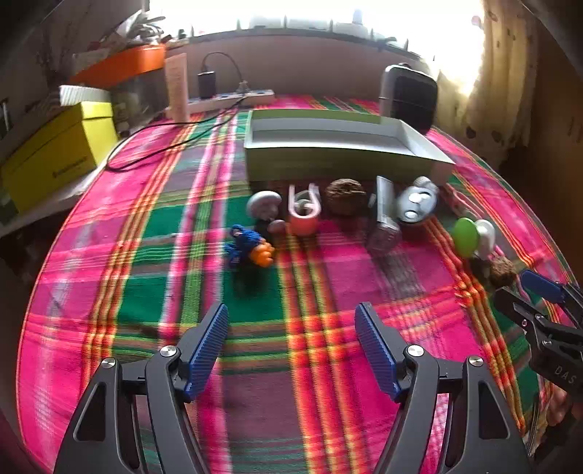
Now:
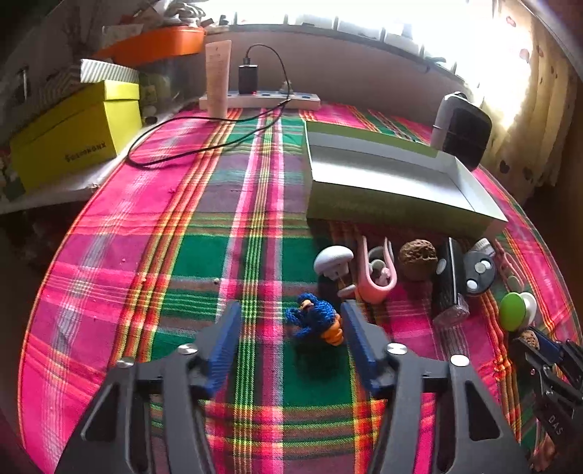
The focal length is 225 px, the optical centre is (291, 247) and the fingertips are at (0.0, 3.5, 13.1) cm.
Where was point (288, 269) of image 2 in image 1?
[230, 218]
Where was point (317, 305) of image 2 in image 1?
[243, 231]
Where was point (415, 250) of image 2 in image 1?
[338, 187]
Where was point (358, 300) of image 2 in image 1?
[289, 234]
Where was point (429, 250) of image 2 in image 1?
[353, 185]
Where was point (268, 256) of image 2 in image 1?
[215, 212]
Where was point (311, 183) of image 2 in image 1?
[244, 152]
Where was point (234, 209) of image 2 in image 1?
[190, 186]
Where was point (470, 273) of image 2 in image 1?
[406, 205]
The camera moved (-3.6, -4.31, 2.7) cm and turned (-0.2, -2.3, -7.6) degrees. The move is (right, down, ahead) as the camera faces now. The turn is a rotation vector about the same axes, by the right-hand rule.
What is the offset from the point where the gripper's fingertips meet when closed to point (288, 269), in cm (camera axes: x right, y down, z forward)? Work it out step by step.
Match in image 1: (230, 218)
Lens distortion: small
Without the rotation = (230, 218) rotated by (0.2, 2.3, 7.6) degrees = (244, 210)
Shift in y = 210 - 269 = -59 px
Pixels from centre = 210 - 247 = -37 px
Depth = (focal length × move down - pixels from centre × move ahead) / shift = (225 × (-4.31) - (-37) × 2.7) / (-59) = (-969.75 - (-99.9)) / (-59) = -869.85 / (-59) = 14.7 cm
Right of the camera = (x - centre x) × depth / focal length = (288 - 291) × 14.7 / 225 = -0.2 cm
Down from the camera = (y - centre y) × depth / focal length = (269 - 247) × 14.7 / 225 = 1.4 cm
Offset = (right, down, depth) - fingertips = (-0.2, 1.4, 14.7) - (0.0, 3.5, 13.1) = (-0.2, -2.1, 1.6) cm
If I closed now, would that point be between the fingertips? no
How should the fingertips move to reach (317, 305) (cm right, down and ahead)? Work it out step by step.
Match in image 1: (243, 231)
Lens distortion: small
Without the rotation = (243, 231) rotated by (0.2, 2.3, 7.6) degrees = (255, 225)
Shift in y = 225 - 305 = -80 px
Pixels from centre = 225 - 247 = -22 px
Depth = (focal length × move down - pixels from centre × move ahead) / shift = (225 × (-4.31) - (-22) × 2.7) / (-80) = (-969.75 - (-59.4)) / (-80) = -910.35 / (-80) = 11.4 cm
Right of the camera = (x - centre x) × depth / focal length = (317 - 291) × 11.4 / 225 = 1.3 cm
Down from the camera = (y - centre y) × depth / focal length = (305 - 247) × 11.4 / 225 = 2.9 cm
Offset = (right, down, depth) - fingertips = (1.3, 2.9, 11.4) - (0.0, 3.5, 13.1) = (1.3, -0.6, -1.7) cm
If I closed now, would that point be between the fingertips? yes
